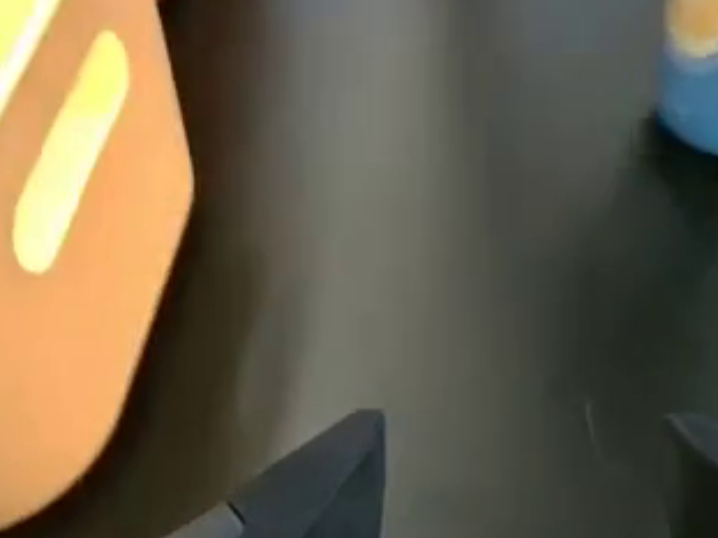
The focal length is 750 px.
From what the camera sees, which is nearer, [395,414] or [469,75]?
[395,414]

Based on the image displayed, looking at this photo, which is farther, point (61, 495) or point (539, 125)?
point (539, 125)

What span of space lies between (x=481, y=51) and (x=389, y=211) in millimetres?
83

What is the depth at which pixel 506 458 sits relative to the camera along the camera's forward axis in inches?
8.65

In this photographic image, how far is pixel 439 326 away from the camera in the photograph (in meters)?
0.243

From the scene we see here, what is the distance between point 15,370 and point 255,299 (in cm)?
9.0

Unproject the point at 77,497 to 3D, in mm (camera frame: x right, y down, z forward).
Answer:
(-82, 67, 227)

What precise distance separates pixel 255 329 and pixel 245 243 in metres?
0.033

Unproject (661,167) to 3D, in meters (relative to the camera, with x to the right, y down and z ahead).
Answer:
(0.111, -0.038, 0.266)

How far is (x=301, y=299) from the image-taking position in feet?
0.829

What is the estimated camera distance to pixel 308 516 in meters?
0.071

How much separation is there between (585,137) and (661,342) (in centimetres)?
8.6

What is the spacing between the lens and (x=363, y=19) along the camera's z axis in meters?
0.313

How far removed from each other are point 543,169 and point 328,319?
9.6cm

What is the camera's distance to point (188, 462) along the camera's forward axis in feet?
0.751

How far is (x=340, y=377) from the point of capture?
0.238 meters

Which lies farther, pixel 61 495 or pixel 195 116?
pixel 195 116

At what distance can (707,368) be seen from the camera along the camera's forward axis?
0.227m

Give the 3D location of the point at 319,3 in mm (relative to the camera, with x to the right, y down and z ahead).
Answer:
(-15, -109, 319)

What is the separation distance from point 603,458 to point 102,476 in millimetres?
150

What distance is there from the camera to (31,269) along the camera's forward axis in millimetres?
174
